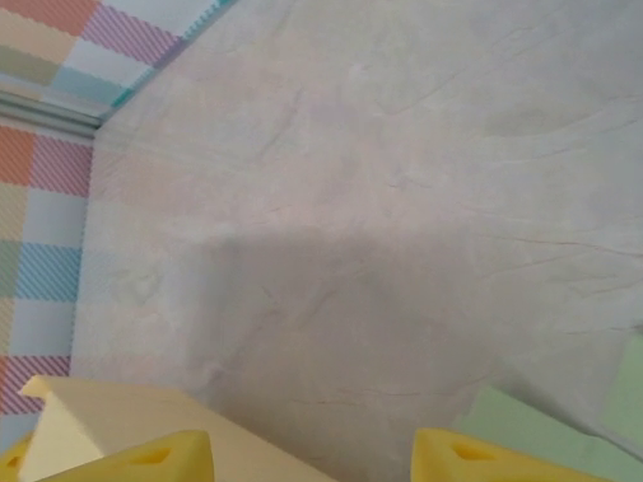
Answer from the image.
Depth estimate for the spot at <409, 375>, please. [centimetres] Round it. 24
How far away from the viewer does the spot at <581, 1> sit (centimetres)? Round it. 20
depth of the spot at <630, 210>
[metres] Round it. 0.18
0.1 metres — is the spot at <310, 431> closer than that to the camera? nope
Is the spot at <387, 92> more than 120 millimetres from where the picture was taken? yep
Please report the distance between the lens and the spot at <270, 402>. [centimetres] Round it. 32
